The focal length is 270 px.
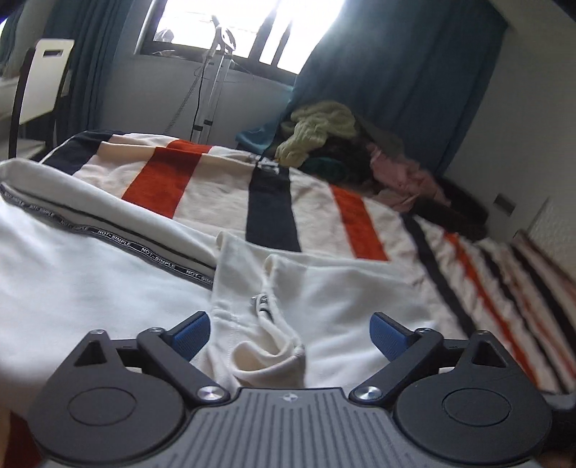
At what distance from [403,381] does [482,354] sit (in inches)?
1.62

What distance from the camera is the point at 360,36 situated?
1165 mm

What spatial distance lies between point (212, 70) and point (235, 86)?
19.2 cm

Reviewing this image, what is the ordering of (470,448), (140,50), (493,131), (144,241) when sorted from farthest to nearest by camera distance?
(493,131) → (140,50) → (144,241) → (470,448)

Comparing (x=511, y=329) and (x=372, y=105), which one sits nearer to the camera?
(x=511, y=329)

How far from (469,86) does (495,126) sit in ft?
1.39

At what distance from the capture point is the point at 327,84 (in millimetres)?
1352

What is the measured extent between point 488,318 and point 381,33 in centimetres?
163.1

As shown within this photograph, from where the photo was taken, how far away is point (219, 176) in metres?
0.43

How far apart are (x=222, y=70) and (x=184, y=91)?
28.1 cm

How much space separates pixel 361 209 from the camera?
0.52 meters

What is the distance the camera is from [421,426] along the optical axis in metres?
0.05

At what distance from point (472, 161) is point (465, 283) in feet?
6.17

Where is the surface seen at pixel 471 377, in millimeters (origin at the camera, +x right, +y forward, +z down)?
(52, 59, 36)

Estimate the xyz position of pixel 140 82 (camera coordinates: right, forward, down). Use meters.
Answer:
(-0.955, 1.255, -1.070)

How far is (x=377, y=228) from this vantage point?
0.48 m

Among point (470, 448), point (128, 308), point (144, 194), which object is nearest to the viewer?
point (470, 448)

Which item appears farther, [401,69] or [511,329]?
[401,69]

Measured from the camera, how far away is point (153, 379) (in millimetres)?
61

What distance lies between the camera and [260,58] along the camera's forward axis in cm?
139.3

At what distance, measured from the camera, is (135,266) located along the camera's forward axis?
0.802 feet

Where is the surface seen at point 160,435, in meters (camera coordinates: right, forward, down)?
(-0.028, 0.042, 0.039)
